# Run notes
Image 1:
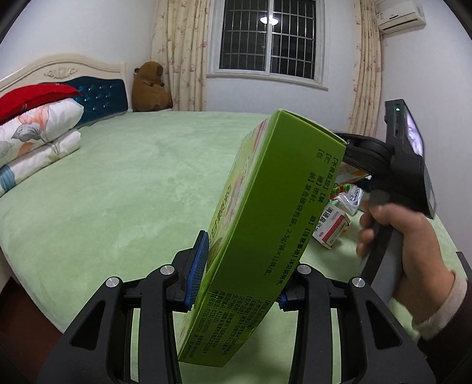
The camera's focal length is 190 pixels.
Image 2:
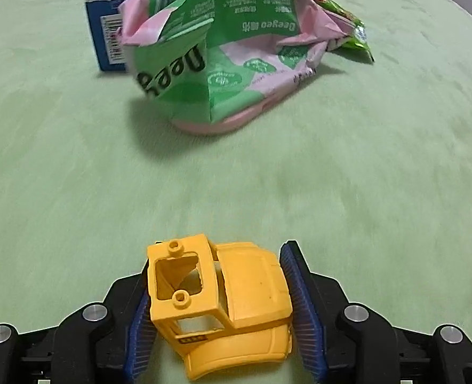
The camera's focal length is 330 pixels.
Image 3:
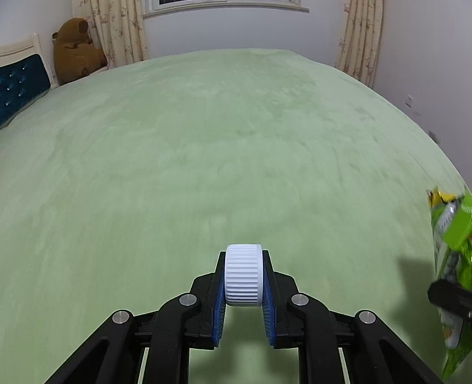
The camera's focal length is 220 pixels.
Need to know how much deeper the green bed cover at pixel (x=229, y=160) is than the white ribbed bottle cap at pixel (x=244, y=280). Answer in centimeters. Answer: 21.2
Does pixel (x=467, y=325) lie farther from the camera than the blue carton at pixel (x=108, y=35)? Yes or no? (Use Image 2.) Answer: No
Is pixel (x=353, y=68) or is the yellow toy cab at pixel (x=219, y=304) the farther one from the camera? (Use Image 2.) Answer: pixel (x=353, y=68)
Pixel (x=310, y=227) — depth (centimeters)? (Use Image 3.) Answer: 21.5
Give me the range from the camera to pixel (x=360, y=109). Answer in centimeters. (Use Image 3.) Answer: 47.4
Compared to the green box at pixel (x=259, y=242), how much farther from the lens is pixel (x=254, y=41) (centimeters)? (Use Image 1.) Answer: 183.7
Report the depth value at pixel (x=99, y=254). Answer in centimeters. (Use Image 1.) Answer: 19.6
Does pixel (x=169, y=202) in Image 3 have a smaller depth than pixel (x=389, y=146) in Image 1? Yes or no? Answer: No
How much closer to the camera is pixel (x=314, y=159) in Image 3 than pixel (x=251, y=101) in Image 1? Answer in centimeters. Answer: 180.7
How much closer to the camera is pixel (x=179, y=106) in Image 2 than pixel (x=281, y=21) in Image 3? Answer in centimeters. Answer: 139.4
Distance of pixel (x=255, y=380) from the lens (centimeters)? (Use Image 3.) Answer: 11.4
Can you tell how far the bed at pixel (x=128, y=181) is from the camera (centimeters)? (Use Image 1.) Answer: 38.6
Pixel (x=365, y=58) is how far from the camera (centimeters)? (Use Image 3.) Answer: 159.9
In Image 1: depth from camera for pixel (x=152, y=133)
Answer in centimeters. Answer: 81.9
